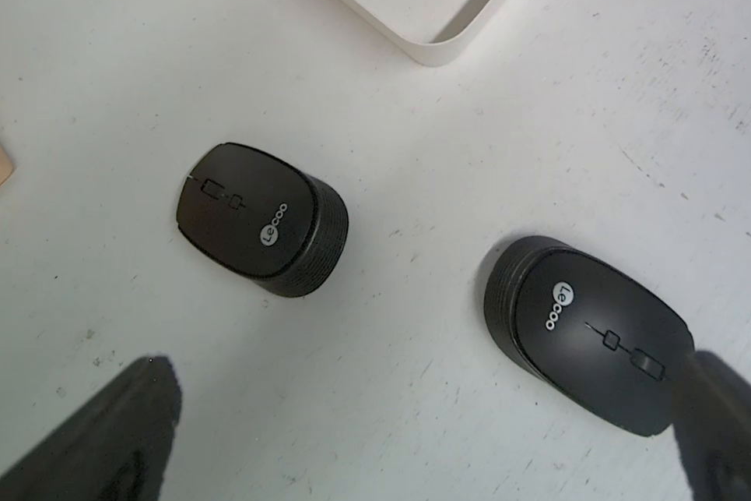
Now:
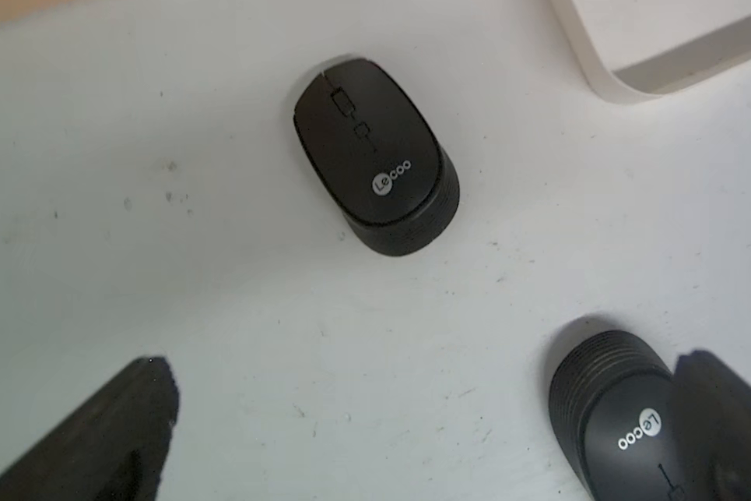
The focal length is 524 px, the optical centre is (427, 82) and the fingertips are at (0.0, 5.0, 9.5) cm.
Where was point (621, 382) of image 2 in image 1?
[529, 275]
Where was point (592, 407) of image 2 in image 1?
[515, 310]
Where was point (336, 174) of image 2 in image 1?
[228, 250]
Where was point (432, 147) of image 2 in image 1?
[300, 181]
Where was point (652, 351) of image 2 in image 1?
[552, 239]
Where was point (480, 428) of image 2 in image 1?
[449, 392]
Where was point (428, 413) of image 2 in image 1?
[401, 407]
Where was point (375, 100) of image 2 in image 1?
[239, 171]
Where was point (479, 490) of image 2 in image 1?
[471, 445]
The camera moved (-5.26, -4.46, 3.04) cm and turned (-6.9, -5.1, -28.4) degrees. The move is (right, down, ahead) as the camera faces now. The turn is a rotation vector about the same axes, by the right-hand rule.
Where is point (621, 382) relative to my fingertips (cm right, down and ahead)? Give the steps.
In image 1: (529, 275)
Lens distortion: small
Corrected for the turn = (529, 275) rotated by (6.9, 5.1, 28.4) degrees = (484, 246)
Shift in x = 484 − 621 = -137 px
Pixels from centre = 484 − 427 = 57 px
Depth = (focal length × move right − pixels from centre × move ahead) / shift = (524 × (-5.26) − 57 × 3.04) / (-137) = (-2756.24 − 173.28) / (-137) = -2929.52 / (-137) = 21.4 cm
Right of the camera ≈ 8.0 cm
Down from the camera ≈ 11.5 cm
Offset = (right, down, depth) − fingertips = (8.0, 11.5, 21.4) − (0.0, 5.0, 9.5) = (8.0, 6.5, 11.9) cm
Would the fingertips close on that exact spot? no
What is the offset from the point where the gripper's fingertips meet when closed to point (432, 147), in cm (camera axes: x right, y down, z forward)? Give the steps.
In image 1: (300, 181)
Lens distortion: small
Corrected for the turn = (300, 181) rotated by (6.9, 5.1, 28.4) degrees = (332, 59)
Shift in x = 332 − 432 = -100 px
Pixels from centre = 332 − 427 = -95 px
Depth = (focal length × move right − pixels from centre × move ahead) / shift = (524 × (-5.26) − (-95) × 3.04) / (-100) = (-2756.24 − (-288.8)) / (-100) = -2467.44 / (-100) = 24.7 cm
Right of the camera ≈ 0.3 cm
Down from the camera ≈ 2.9 cm
Offset = (right, down, depth) − fingertips = (0.3, 2.9, 24.7) − (0.0, 5.0, 9.5) = (0.3, -2.1, 15.2) cm
Would the fingertips close on that exact spot? no
